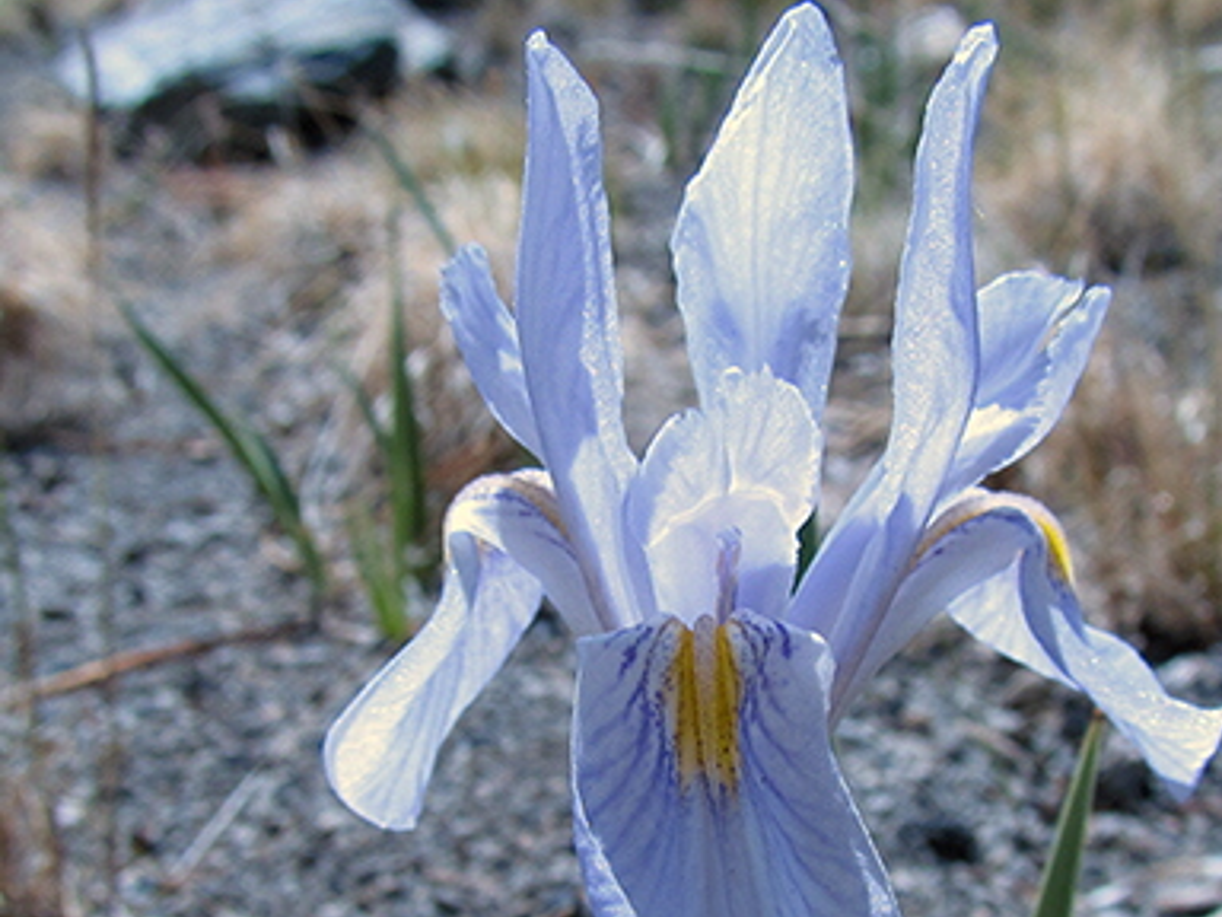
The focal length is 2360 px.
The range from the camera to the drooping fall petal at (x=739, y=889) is 0.18 metres.
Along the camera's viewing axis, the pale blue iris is 0.19 metres out.
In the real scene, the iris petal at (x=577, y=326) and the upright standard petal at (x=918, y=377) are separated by 0.03 metres, point to point.
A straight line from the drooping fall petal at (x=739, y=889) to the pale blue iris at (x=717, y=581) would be 0.03 metres long.
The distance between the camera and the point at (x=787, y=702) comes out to 0.18 metres.
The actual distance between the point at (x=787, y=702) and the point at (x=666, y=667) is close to 0.01 metres.
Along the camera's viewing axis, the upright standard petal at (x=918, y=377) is 0.19 metres out.
